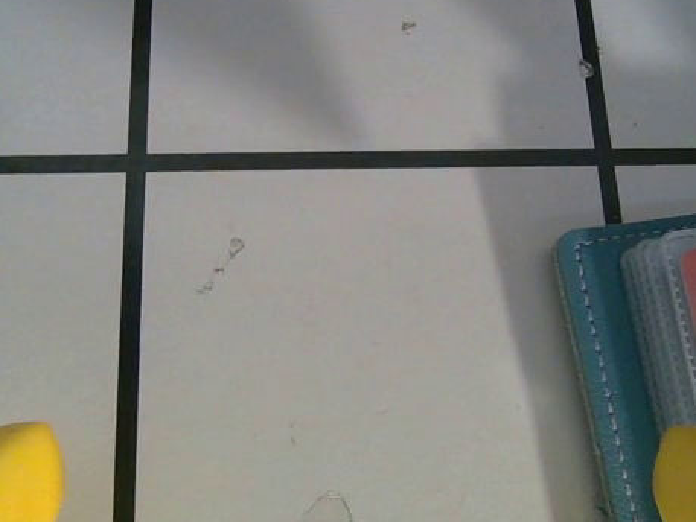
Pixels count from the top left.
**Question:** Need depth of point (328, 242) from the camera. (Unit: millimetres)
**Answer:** 123 mm

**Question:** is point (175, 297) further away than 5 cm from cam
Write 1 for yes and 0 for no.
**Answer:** 1

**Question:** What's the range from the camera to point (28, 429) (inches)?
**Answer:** 3.5 in

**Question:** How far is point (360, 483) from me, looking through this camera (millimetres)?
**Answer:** 115 mm

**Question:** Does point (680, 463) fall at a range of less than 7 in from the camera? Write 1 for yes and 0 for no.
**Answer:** 1

